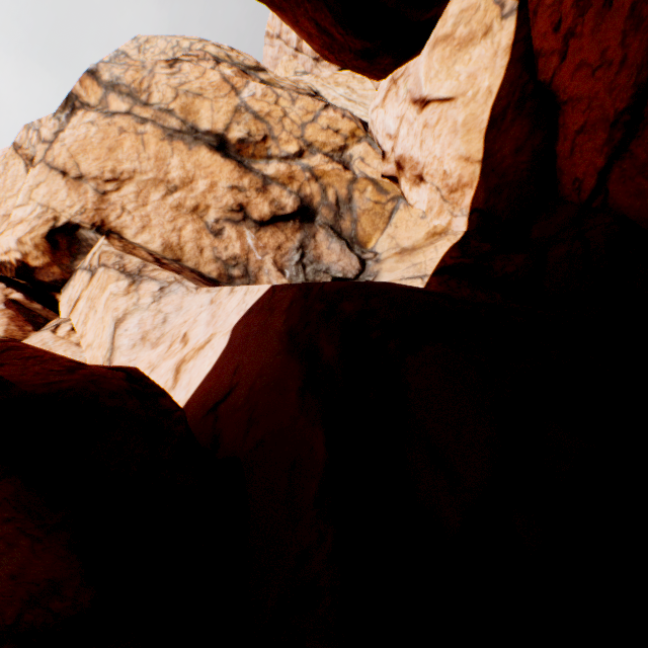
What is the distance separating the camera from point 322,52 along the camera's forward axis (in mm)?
5613

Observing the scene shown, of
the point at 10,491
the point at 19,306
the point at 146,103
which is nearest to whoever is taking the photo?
the point at 10,491

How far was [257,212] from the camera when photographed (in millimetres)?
15523

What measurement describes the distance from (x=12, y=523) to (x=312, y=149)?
57.0ft

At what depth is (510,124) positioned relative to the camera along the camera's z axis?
11320 mm

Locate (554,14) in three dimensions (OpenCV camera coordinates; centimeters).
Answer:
(659, -885, 927)

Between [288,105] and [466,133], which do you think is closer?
[466,133]

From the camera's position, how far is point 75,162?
583 inches

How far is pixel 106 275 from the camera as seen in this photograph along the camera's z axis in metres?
11.4

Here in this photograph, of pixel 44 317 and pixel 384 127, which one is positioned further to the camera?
pixel 384 127

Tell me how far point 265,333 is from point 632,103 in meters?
10.6

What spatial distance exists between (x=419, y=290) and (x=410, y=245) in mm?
9991

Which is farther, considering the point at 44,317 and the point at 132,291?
the point at 44,317

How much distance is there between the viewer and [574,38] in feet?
29.4

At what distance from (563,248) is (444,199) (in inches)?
203

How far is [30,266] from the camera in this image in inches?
551

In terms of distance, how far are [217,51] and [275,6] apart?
18.1 m

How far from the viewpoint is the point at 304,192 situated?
16.0 meters

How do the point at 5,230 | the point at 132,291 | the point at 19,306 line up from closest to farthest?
1. the point at 132,291
2. the point at 19,306
3. the point at 5,230

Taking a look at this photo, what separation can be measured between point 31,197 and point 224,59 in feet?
41.2

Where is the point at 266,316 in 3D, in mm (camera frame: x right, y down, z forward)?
(-1012, -134, 5730)

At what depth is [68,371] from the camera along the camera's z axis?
2.76 m

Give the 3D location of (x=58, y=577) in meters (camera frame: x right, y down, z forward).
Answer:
(-1.86, 1.78, 2.27)
